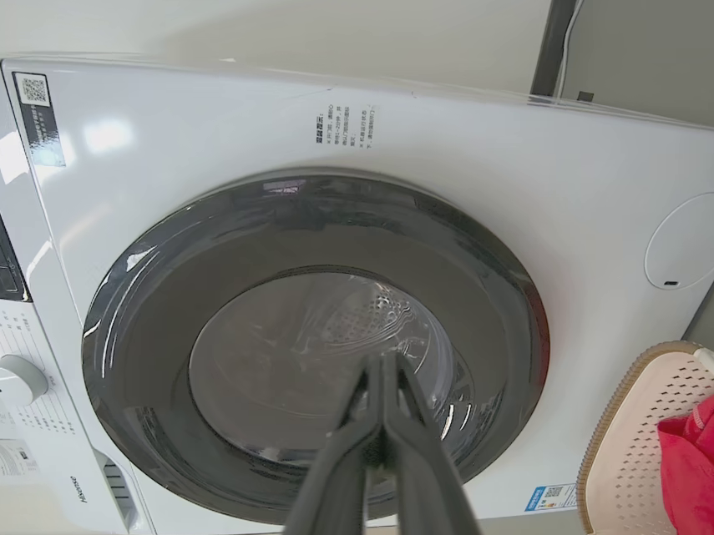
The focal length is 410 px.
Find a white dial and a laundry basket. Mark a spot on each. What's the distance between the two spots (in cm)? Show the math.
White dial: pixel (17, 380), depth ~ 44.0 cm
Laundry basket: pixel (681, 373), depth ~ 44.3 cm
Difference across the image ~ 73.0 cm
Depth difference = 44.3 - 44.0 = 0.3 cm
Distance = sqrt(difference across the image**2 + depth difference**2) = sqrt(73.0**2 + 0.3**2) = 73.0 cm
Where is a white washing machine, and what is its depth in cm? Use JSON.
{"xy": [269, 223], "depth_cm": 34.1}
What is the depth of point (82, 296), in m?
0.411
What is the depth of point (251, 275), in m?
0.376
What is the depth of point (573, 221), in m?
0.425
